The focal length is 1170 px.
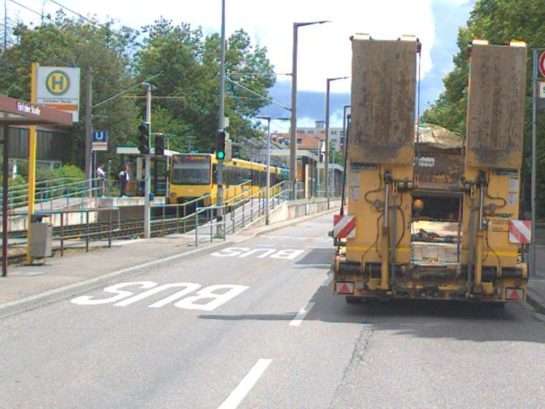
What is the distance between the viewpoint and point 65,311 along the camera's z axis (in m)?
15.2

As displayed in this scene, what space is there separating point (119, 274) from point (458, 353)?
30.5 feet

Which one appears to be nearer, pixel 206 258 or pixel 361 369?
pixel 361 369

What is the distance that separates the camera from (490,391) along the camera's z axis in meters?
9.45

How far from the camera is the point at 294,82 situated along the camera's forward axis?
59.8 metres

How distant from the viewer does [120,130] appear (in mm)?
75622

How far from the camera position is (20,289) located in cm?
1640

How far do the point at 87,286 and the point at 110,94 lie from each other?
5914 centimetres

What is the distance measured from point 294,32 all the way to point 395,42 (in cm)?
4603

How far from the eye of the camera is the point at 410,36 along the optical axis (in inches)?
554

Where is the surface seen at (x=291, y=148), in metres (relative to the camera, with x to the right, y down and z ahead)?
(0.99, -2.69, 59.85)

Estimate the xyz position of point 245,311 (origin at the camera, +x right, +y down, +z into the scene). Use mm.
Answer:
(-344, 1355, 15830)

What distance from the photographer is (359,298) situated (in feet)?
47.6

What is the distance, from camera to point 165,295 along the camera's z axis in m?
17.7

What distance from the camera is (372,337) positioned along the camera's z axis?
44.0ft

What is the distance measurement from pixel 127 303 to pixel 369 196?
389cm

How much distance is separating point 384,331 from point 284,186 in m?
41.7

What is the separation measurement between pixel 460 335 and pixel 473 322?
1877 mm

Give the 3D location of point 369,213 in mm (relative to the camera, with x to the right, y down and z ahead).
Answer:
(1173, 104, 14310)
